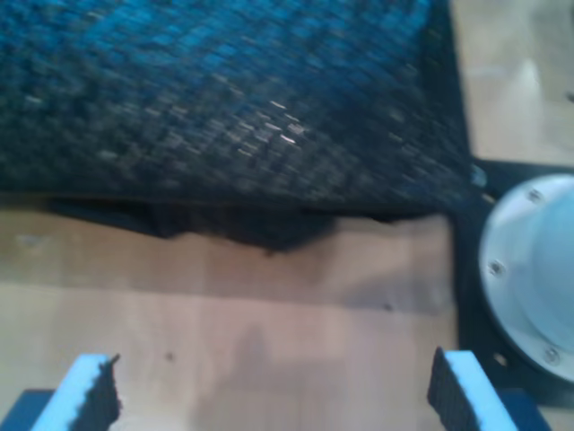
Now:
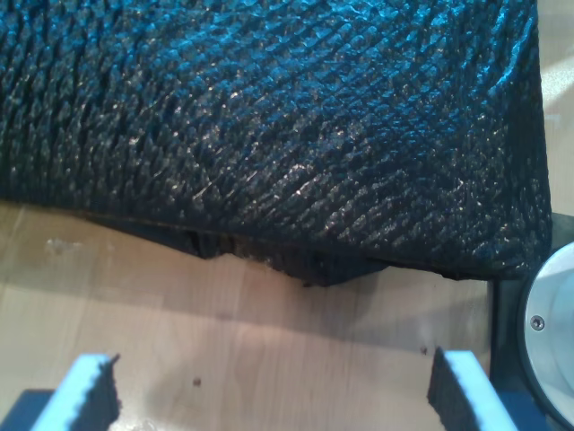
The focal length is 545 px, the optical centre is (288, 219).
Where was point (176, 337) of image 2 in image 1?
[145, 315]
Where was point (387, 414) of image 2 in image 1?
[359, 371]
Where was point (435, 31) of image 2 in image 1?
out of view
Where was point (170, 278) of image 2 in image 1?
[136, 261]
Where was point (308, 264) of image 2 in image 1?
[257, 228]
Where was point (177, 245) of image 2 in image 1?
[138, 228]
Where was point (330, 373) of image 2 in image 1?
[299, 336]
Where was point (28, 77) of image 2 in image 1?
out of view
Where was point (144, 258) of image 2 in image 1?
[110, 244]
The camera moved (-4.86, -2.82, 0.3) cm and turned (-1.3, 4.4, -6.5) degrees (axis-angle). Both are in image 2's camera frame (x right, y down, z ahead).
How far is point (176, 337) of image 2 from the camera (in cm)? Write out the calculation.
Same point in image 1: (145, 315)
Lens distortion: small
Corrected for the turn = (145, 315) rotated by (1.3, -4.4, 6.5) degrees = (90, 285)
Parallax in x = 90 - 176 = -86 px
Pixels from centre = 90 - 288 = -198 px
Depth = (focal length * move right - pixels from centre * move ahead) / parallax = (545 * (-4.86) - (-198) * 0.3) / (-86) = (-2648.7 - (-59.4)) / (-86) = -2589.3 / (-86) = 30.1 cm
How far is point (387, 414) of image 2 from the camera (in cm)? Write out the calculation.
Same point in image 1: (359, 371)
Lens distortion: small
Corrected for the turn = (359, 371) rotated by (1.3, -4.4, 6.5) degrees = (300, 362)
Parallax in x = 300 - 387 = -87 px
Pixels from centre = 300 - 288 = 12 px
Depth = (focal length * move right - pixels from centre * move ahead) / parallax = (545 * (-4.86) - 12 * 0.3) / (-87) = (-2648.7 - 3.6) / (-87) = -2652.3 / (-87) = 30.5 cm
